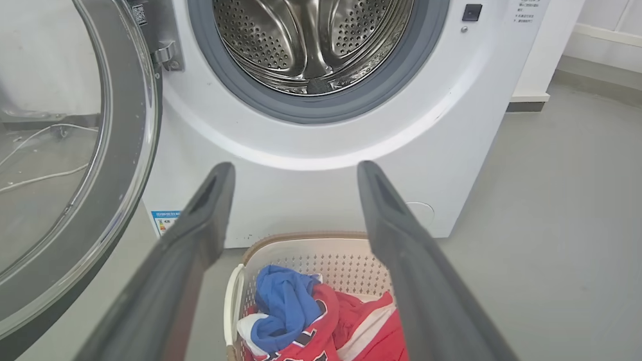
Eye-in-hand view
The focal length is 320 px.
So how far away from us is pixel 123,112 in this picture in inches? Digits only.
11.5
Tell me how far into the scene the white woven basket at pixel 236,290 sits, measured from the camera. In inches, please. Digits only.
18.3
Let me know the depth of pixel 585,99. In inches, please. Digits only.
53.2
